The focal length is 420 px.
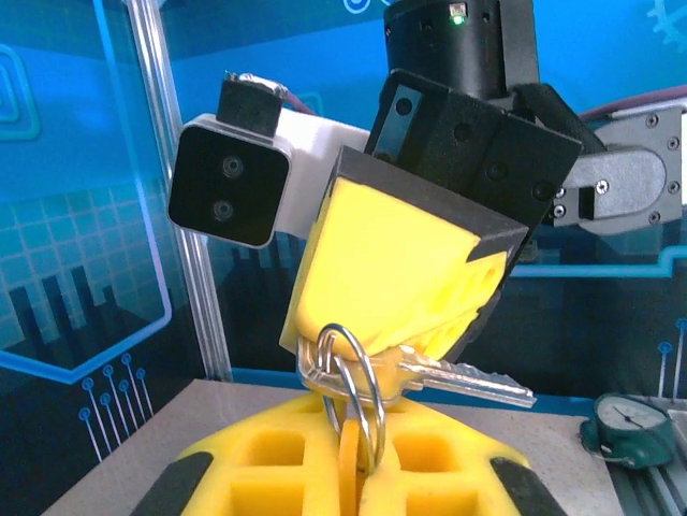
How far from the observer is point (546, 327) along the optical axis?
25.82 inches

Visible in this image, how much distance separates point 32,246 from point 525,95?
60.9 centimetres

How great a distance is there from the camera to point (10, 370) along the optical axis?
1.704 ft

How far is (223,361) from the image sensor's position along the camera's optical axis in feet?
2.87

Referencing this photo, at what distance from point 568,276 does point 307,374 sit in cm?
64.6

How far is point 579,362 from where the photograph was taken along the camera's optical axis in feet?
2.15

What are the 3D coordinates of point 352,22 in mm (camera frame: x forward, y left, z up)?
(615, -14, 348)

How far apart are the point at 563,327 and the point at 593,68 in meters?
0.37

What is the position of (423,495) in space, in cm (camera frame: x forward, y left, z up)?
(5.8, -1.1, -3.3)

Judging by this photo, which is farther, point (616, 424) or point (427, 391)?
point (427, 391)

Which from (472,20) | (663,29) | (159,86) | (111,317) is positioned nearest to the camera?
(472,20)

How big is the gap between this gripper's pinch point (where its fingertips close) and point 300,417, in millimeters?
21

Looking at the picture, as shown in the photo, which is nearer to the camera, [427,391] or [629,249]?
[629,249]

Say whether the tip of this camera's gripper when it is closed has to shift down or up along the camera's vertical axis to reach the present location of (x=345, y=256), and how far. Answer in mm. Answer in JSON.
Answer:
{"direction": "up", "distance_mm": 34}

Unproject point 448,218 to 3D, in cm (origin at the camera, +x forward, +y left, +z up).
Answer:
(9.2, -2.3, 0.8)

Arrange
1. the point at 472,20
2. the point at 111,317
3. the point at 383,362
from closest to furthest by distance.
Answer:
1. the point at 383,362
2. the point at 472,20
3. the point at 111,317

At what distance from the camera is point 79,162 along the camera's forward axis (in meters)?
0.61

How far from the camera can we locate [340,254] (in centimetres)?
8.4

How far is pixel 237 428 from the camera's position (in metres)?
0.07

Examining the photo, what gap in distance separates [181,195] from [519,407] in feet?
2.19

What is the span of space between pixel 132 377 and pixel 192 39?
578mm

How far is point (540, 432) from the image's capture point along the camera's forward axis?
1.948ft

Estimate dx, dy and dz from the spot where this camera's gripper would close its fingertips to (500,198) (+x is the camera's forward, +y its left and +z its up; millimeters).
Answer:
(38, -48, 53)

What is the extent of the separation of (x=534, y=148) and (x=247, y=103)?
0.10 meters

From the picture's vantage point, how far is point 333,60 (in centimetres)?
64.0

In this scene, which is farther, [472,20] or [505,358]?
[505,358]

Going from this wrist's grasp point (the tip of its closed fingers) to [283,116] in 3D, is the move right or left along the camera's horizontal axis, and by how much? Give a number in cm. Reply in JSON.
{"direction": "left", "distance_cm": 2.4}
